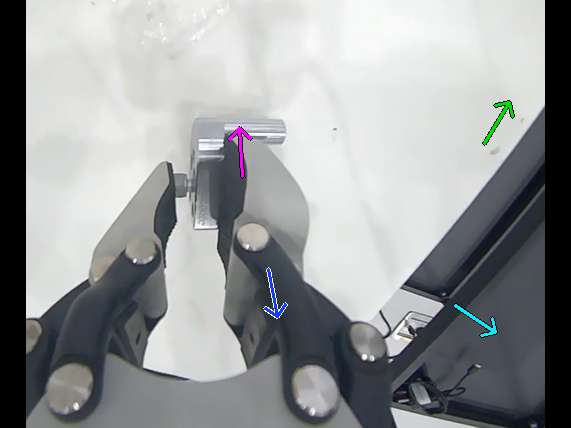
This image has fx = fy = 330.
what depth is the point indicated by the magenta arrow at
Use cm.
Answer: 12
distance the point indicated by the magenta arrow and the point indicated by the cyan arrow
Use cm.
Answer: 56
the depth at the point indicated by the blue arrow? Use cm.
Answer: 8
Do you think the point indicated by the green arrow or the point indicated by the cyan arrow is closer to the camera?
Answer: point indicated by the green arrow
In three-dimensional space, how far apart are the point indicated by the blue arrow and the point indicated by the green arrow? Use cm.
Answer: 13
